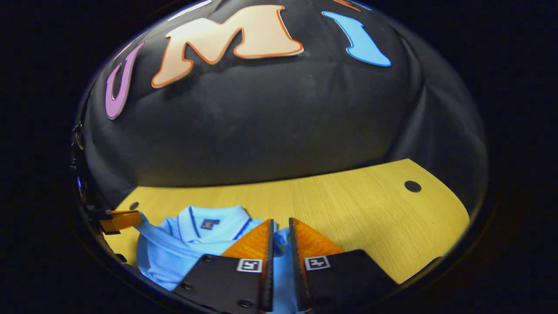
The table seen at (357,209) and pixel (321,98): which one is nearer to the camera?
table seen at (357,209)
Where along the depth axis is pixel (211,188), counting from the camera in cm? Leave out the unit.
34.6
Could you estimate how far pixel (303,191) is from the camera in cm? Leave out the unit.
29.8
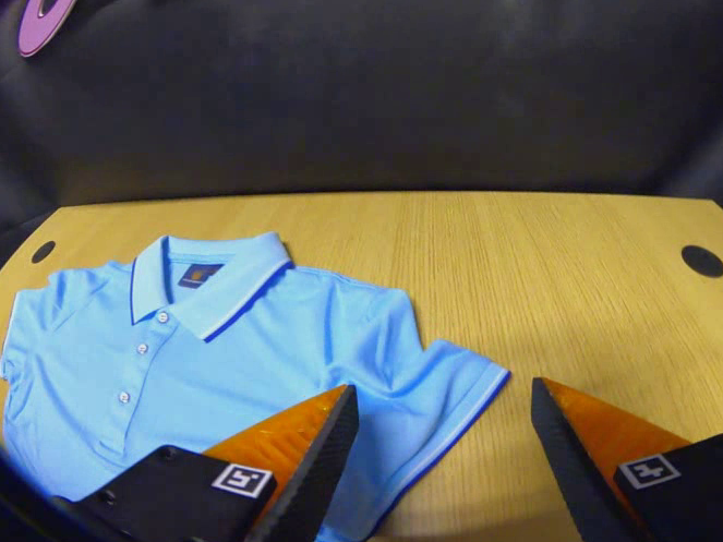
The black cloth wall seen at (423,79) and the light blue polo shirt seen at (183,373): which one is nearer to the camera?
light blue polo shirt
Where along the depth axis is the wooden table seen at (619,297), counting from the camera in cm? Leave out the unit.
21.4
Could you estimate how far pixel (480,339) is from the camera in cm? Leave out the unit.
21.4
